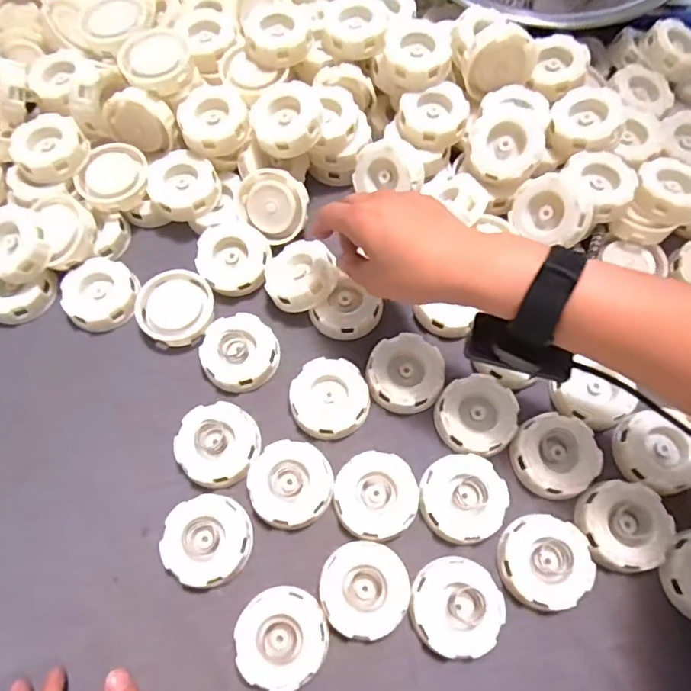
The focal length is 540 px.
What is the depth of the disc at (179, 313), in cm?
46.5
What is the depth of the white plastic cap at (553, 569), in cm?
38.5
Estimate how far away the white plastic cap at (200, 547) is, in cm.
39.5
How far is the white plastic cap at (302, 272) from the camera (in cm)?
45.6
